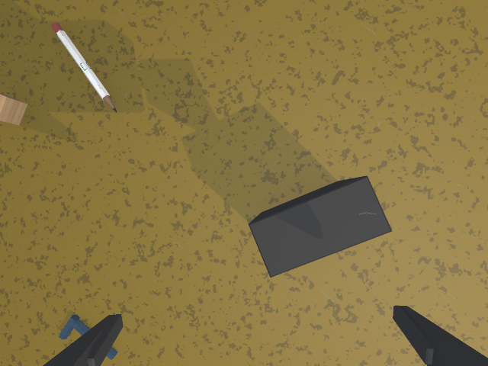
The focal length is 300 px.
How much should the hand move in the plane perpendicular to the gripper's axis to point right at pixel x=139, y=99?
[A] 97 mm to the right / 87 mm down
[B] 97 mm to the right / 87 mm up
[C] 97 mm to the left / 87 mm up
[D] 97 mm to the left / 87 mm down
[C] 97 mm to the left / 87 mm up
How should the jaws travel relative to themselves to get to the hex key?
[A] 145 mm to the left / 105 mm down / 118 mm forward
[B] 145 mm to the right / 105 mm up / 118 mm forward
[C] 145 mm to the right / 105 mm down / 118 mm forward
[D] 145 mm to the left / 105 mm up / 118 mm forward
[A] 145 mm to the left / 105 mm down / 118 mm forward
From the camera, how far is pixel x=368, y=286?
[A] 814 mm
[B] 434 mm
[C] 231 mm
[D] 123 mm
[C] 231 mm
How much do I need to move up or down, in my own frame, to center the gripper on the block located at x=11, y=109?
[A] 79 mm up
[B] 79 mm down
[A] 79 mm up
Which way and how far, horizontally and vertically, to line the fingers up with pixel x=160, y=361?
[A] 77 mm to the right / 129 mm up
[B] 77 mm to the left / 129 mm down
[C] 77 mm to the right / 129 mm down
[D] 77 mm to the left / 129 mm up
[B] 77 mm to the left / 129 mm down
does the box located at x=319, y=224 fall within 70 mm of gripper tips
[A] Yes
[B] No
[A] Yes
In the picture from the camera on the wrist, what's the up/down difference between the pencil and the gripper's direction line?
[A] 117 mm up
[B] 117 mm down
[A] 117 mm up
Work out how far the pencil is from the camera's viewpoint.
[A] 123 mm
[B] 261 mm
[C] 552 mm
[B] 261 mm
